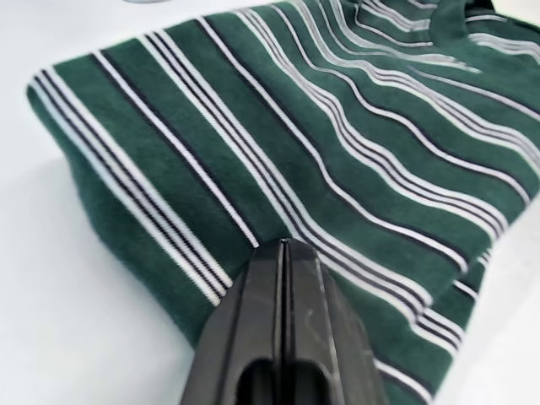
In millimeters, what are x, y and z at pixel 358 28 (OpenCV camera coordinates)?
(56, -129, 173)

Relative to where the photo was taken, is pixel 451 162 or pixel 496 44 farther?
pixel 496 44

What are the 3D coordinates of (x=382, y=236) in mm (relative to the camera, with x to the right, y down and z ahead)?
(41, 7, 98)

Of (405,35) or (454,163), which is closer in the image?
(454,163)

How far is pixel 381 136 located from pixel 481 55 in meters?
0.129

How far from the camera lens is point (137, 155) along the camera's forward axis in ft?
0.287

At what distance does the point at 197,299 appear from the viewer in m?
0.083

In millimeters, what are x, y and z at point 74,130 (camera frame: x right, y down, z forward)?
(-68, -30, 86)

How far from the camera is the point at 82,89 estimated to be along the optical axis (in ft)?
0.294

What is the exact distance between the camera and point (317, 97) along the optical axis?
122 mm

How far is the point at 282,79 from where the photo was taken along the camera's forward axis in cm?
11.7

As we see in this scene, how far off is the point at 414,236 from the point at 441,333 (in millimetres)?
34

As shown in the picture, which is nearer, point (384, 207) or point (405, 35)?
point (384, 207)

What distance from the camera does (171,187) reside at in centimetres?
8.8

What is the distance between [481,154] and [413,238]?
6.4 centimetres

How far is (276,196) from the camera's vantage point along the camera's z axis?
10.1 centimetres

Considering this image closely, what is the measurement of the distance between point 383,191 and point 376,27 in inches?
5.51

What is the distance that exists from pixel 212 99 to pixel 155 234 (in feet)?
0.195

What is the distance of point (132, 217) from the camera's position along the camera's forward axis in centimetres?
8.5

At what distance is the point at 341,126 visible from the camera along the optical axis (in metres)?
0.120

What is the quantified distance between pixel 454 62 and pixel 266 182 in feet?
0.501
